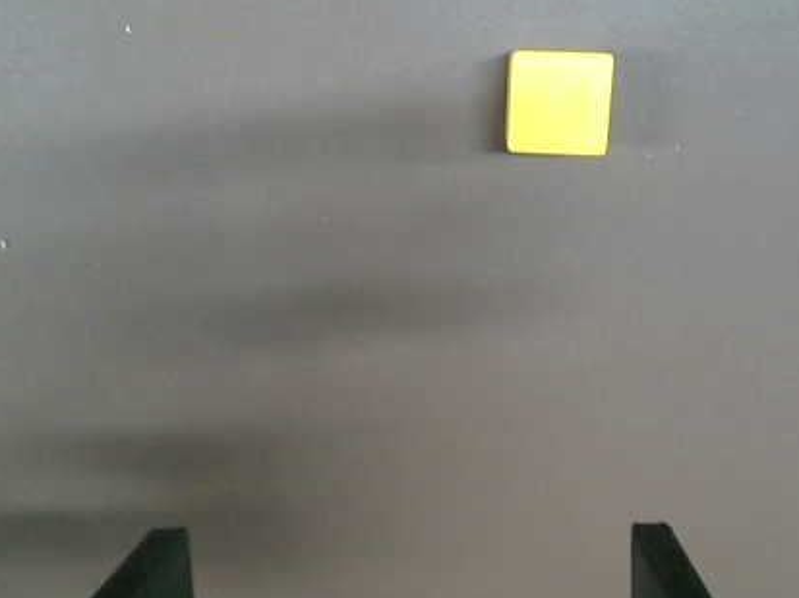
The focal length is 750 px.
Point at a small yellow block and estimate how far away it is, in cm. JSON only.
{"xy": [558, 88], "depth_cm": 37.9}
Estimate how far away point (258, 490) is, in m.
0.497
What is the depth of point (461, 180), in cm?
43.4
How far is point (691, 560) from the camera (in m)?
0.501
